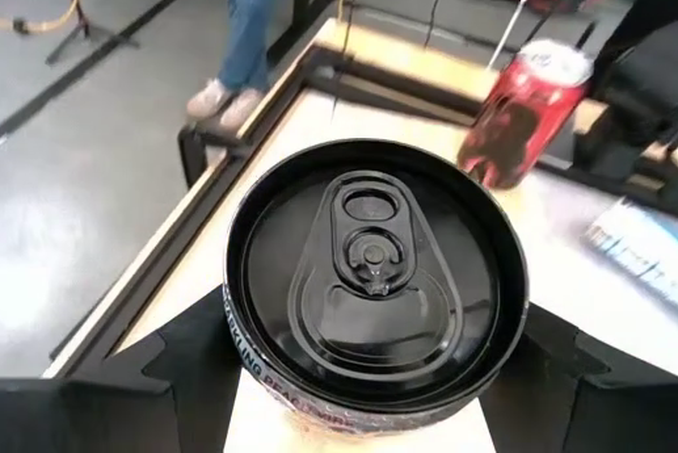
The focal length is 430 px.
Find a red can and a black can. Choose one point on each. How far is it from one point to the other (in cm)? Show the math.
Red can: at (538, 92), depth: about 31.4 cm
Black can: at (377, 277), depth: about 7.7 cm
Offset across the image: about 19.3 cm
Depth offset = 31.4 - 7.7 = 23.7 cm
Distance = sqrt(offset across the image^2 + depth offset^2) = sqrt(19.3^2 + 23.7^2) = 30.6 cm
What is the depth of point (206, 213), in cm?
40.6
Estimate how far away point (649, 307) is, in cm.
39.2
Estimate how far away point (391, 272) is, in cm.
7.7
